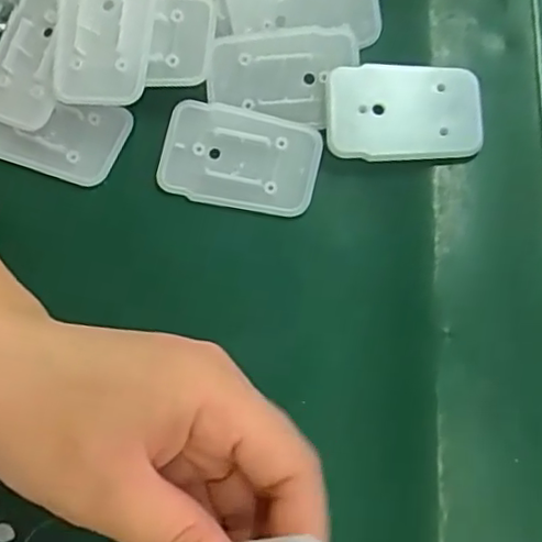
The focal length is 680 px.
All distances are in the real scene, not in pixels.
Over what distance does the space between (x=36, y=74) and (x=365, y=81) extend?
5.80 inches

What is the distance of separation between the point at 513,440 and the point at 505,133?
13.1 centimetres

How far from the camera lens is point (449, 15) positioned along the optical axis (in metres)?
0.311

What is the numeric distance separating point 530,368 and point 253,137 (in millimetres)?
152

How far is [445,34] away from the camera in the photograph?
0.311 m

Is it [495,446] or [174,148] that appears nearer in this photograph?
[495,446]

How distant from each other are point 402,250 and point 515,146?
69mm

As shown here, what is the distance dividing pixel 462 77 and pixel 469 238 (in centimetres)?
7.2

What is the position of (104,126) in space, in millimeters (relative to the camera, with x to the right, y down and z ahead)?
(-77, -67, 311)

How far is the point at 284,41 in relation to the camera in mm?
299

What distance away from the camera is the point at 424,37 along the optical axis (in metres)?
0.312

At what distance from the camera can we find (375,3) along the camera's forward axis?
1.005ft

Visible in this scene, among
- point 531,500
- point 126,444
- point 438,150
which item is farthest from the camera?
point 438,150

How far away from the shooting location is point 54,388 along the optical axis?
18.1 cm

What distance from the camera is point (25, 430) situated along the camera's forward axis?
0.183 meters

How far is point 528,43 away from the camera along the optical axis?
1.002ft

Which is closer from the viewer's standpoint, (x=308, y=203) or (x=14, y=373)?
(x=14, y=373)

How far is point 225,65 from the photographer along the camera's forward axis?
30.0 cm

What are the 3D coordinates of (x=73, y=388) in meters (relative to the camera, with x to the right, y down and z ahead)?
(-0.052, 0.031, 0.180)

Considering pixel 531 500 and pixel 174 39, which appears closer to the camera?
pixel 531 500

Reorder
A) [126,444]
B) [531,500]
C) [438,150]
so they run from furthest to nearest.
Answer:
[438,150], [531,500], [126,444]

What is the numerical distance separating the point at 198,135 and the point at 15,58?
92mm

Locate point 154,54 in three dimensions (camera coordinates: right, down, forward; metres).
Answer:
(-0.052, -0.097, 0.300)
